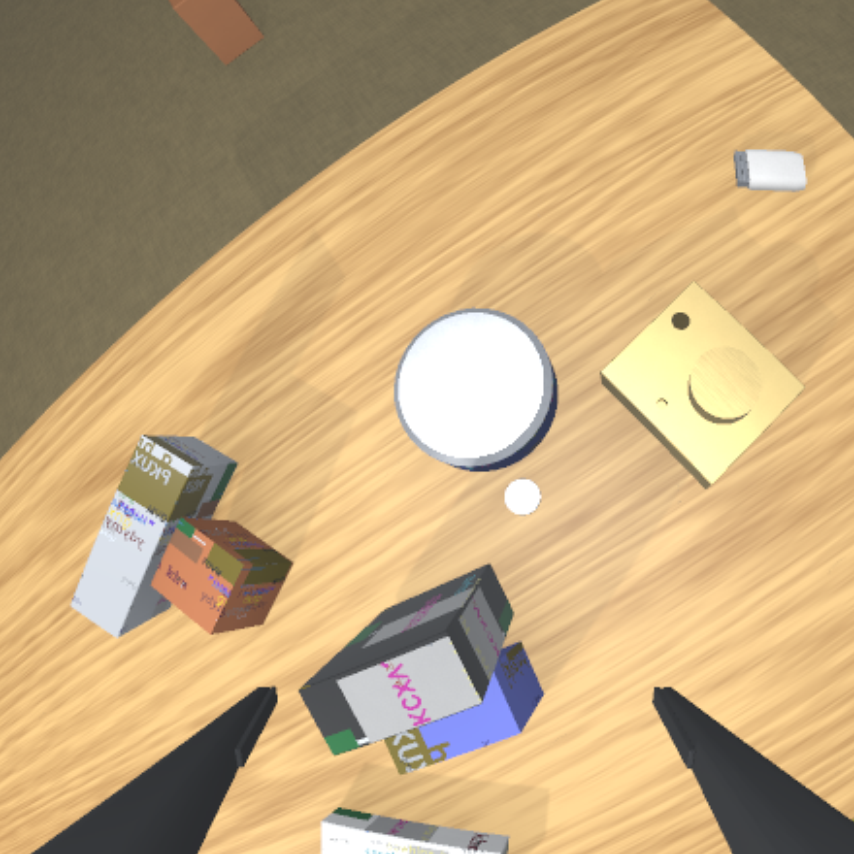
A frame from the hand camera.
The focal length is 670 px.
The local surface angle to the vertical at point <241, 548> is 1°.
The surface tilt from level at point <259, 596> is 90°.
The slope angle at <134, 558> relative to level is 17°.
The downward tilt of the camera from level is 70°.
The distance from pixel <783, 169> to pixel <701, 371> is 0.15 metres.
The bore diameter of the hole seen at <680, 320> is 0.01 metres.
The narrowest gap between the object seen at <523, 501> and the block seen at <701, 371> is 0.06 metres.
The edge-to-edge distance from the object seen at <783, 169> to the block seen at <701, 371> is 0.08 metres.
